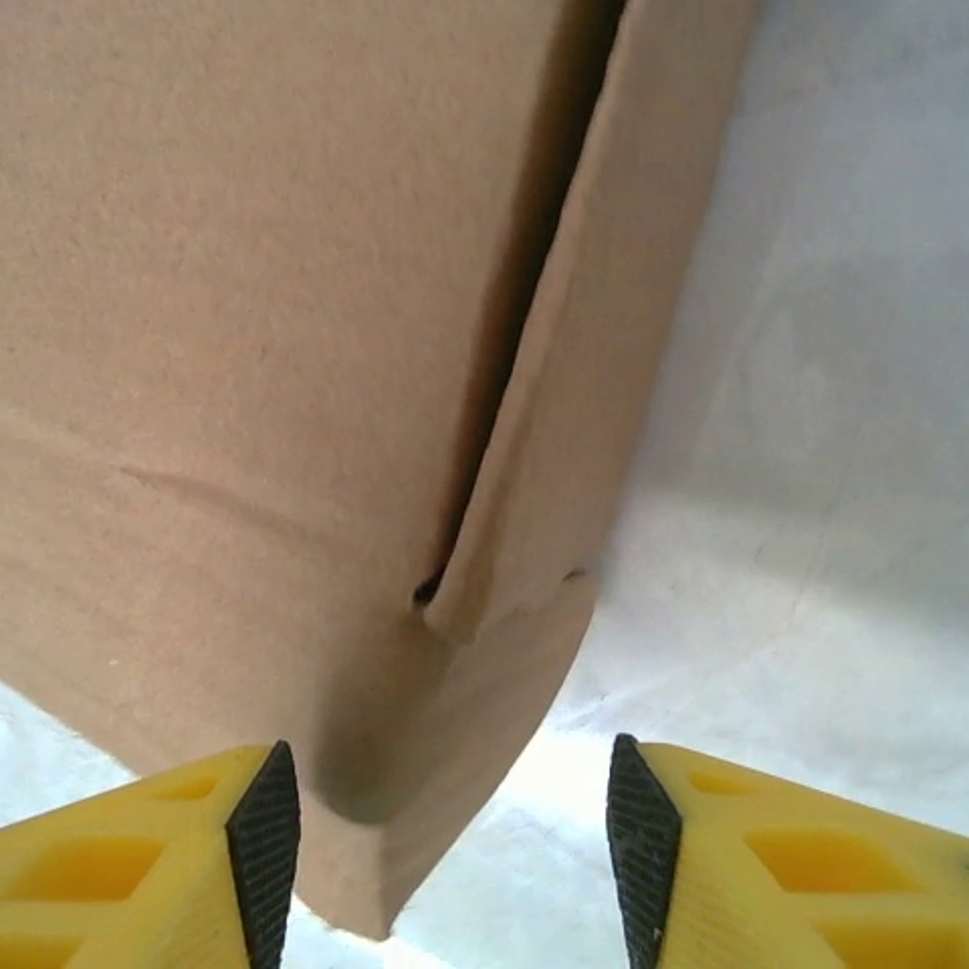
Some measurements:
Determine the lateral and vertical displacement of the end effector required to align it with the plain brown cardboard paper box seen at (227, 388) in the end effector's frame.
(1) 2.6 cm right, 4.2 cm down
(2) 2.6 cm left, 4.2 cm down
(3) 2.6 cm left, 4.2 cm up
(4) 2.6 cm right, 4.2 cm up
3
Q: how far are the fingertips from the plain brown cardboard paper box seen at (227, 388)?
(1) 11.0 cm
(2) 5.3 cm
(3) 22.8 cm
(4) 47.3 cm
2
